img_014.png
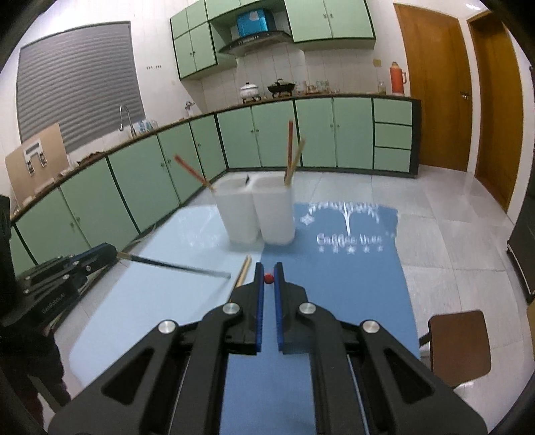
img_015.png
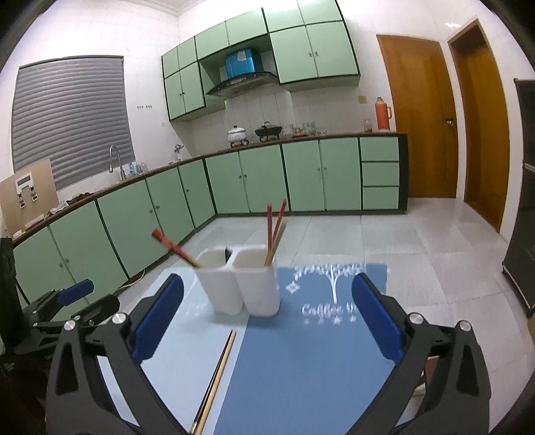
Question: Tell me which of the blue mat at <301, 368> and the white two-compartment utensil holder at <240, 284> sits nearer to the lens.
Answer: blue mat

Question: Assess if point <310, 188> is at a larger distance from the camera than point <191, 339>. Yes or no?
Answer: yes

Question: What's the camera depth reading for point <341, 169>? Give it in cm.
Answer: 176.2

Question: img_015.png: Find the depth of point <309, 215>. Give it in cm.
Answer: 207.6

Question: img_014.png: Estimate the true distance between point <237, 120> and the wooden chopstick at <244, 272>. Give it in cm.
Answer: 206.8

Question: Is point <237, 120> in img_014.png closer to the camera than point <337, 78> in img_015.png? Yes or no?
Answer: no

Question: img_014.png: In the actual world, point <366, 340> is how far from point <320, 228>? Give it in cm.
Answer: 37.2

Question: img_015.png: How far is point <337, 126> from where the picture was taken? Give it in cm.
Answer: 207.1

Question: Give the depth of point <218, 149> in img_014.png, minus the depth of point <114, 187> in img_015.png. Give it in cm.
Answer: 103.3

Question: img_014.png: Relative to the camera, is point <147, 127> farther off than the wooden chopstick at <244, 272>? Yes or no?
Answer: yes

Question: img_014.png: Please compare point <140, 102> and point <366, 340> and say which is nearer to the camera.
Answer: point <366, 340>

